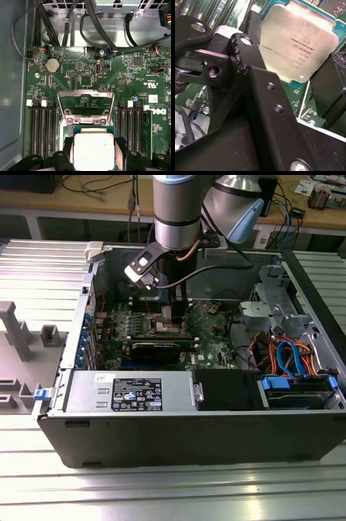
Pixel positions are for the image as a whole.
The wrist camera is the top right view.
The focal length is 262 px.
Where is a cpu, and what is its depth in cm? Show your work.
Position in the image: (299, 38)
Edge pixels: (261, 21), (326, 58)
Span in the image = √((326 − 261)² + (58 − 21)²) = 75 px
Physical span ≈ 4.3 cm
Distance = focal length × physical span / span in the image = 262 × 4.3 / 75 = 15.0 cm
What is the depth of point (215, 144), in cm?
6.5
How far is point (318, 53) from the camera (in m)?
0.148
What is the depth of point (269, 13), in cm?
13.5
